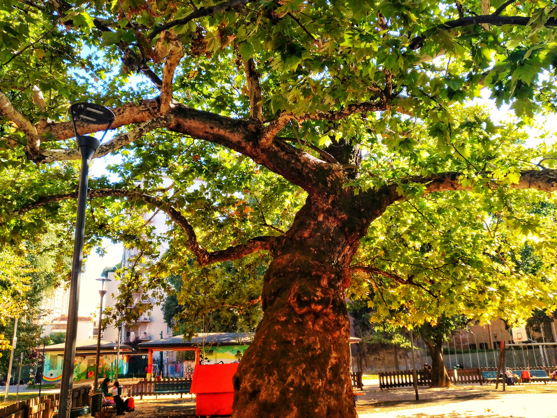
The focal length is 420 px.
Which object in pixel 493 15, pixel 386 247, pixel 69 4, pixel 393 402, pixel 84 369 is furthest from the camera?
pixel 84 369

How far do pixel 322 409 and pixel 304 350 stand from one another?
3.02 ft

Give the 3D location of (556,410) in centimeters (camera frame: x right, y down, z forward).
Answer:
(713, 516, 1057)

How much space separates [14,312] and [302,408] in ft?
71.4

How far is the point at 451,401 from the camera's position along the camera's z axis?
1442cm

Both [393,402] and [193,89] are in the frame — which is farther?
[393,402]

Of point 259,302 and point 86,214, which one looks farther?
point 259,302

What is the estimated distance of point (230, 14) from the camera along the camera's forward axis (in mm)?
4557

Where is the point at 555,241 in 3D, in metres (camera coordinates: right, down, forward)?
(5.45, 0.63, 8.17)

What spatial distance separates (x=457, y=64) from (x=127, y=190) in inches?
343

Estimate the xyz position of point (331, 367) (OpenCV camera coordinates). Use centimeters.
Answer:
(89, 263, 697)

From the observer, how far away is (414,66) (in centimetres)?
579

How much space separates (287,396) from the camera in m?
6.48

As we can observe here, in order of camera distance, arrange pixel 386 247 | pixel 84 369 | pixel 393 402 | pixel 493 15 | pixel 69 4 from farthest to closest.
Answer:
pixel 84 369 → pixel 393 402 → pixel 386 247 → pixel 69 4 → pixel 493 15

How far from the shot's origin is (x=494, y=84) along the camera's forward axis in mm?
4264

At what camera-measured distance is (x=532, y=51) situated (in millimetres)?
3719

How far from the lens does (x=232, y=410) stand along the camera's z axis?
22.0ft

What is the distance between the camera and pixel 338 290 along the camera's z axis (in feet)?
25.1

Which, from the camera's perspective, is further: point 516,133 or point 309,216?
point 516,133

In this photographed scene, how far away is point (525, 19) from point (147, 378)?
101ft

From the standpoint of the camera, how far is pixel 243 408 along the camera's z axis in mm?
6617

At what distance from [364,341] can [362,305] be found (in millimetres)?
22557

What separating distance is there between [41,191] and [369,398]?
1508 centimetres
